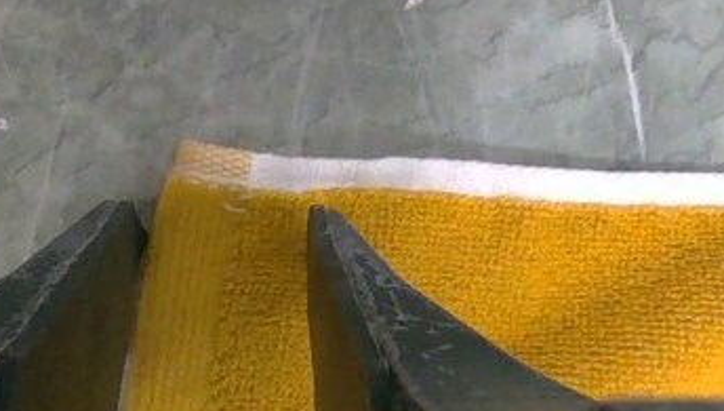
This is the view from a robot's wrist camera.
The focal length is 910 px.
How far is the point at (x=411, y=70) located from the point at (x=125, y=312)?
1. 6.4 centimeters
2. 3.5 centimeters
1.
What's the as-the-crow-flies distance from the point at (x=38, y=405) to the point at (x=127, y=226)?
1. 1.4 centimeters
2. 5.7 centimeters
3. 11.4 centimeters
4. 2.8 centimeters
2.
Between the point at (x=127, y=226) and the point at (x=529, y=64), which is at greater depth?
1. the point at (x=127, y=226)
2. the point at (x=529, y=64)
2.
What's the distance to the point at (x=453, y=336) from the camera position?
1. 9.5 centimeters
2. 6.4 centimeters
1.
